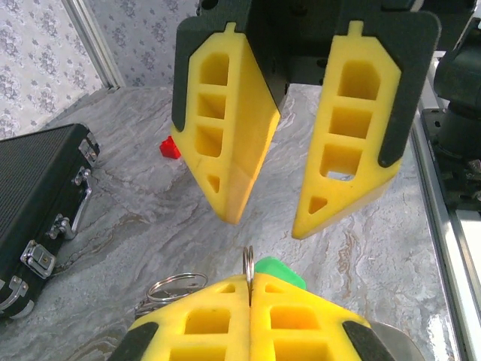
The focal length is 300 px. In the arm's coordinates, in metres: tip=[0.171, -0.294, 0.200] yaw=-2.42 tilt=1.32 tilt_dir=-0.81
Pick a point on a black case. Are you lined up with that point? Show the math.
Black case: at (46, 165)
Spot straight below the gripper: below the picture
Gap right in the picture ~ -0.289 m
Gap up in the picture ~ 0.264 m
Picture right, in the arm's axes = (cos(yaw), sin(yaw)) = (cos(-2.42), sin(-2.42)) = (-0.751, -0.661)
Picture up, in the arm's axes = (-sin(yaw), cos(yaw)) = (0.661, -0.751)
Move = gap right * picture right + gap up * picture up = -0.289 * (-0.751, -0.661) + 0.264 * (0.661, -0.751) = (0.392, -0.007) m
Target = tip + move = (0.171, -0.294) + (0.392, -0.007) = (0.563, -0.301) m
Distance to move = sqrt(0.392**2 + (-0.007)**2) = 0.392 m
Lined up (within 0.02 m)? 0.392 >= 0.02, so no
